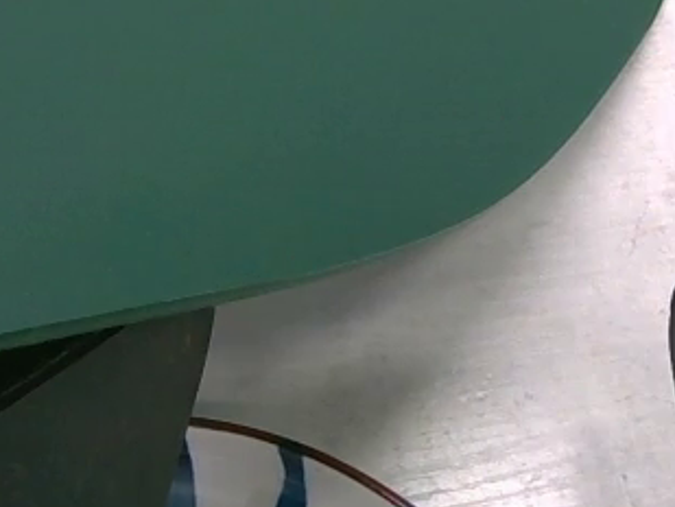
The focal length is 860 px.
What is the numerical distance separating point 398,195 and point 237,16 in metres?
0.070

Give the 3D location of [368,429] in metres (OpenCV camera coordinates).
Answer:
(0.008, 0.040, 0.200)

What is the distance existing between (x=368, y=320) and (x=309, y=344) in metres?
0.015

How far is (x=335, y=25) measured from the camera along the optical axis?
23.5cm

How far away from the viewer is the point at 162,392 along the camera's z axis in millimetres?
137

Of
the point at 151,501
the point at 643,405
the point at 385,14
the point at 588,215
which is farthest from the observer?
the point at 385,14

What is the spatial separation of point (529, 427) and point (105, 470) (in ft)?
0.354

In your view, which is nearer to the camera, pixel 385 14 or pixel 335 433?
pixel 335 433

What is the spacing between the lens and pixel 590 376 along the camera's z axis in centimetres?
19.9

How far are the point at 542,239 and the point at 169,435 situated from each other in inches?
4.41

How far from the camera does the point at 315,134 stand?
0.711 ft

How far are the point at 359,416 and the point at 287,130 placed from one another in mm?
72

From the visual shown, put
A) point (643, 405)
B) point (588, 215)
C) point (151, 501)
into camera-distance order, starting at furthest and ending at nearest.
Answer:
point (588, 215), point (643, 405), point (151, 501)

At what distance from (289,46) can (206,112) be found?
0.031 m

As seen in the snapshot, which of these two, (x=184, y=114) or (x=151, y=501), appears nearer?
(x=151, y=501)

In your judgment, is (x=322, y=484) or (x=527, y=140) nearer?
(x=322, y=484)

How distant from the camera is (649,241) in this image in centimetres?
21.1

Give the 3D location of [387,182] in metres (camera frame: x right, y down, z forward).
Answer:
(0.013, -0.018, 0.212)

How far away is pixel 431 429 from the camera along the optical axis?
198 mm

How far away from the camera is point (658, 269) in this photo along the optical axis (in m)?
0.207

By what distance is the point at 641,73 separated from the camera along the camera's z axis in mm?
233

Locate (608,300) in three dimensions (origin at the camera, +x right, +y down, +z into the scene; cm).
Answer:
(6.7, 1.2, 20.6)

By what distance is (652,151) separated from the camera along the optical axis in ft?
0.728
